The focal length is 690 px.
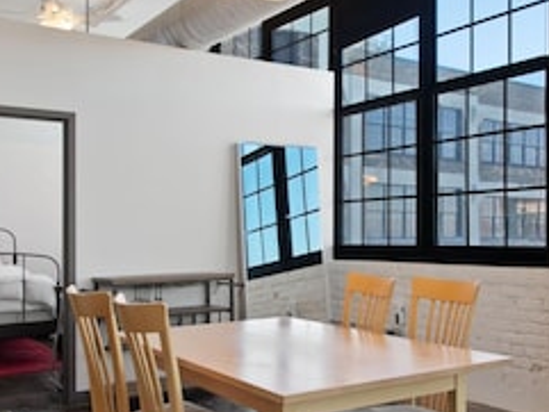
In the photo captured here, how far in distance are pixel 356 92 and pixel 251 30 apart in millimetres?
1857

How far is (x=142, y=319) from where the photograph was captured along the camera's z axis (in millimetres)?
2191

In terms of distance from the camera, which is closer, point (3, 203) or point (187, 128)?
point (187, 128)

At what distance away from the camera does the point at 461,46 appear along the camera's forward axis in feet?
16.8

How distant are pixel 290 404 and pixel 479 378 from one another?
123 inches

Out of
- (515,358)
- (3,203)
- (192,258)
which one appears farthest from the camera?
(3,203)

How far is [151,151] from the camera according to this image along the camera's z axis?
17.6 ft

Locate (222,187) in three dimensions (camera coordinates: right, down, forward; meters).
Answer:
(-0.40, -0.14, 5.64)

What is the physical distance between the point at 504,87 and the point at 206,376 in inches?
130

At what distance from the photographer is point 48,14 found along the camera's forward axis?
18.6 ft

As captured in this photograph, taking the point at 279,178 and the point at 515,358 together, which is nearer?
the point at 515,358

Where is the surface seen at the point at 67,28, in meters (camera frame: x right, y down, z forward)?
(-1.56, -1.35, 5.55)

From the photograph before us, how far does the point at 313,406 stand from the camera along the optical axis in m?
2.10

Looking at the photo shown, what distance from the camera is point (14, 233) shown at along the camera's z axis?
842 centimetres

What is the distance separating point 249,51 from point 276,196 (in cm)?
234

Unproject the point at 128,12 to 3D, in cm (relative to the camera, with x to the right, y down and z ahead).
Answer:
(-140, -190, 709)

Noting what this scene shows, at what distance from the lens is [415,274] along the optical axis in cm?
529

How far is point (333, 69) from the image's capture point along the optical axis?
6.41 m

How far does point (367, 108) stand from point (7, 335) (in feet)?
11.5

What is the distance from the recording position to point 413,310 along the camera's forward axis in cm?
314

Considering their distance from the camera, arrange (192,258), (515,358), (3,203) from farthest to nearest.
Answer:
(3,203) > (192,258) > (515,358)

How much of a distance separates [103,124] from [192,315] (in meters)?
1.56

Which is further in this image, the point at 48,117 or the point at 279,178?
the point at 279,178
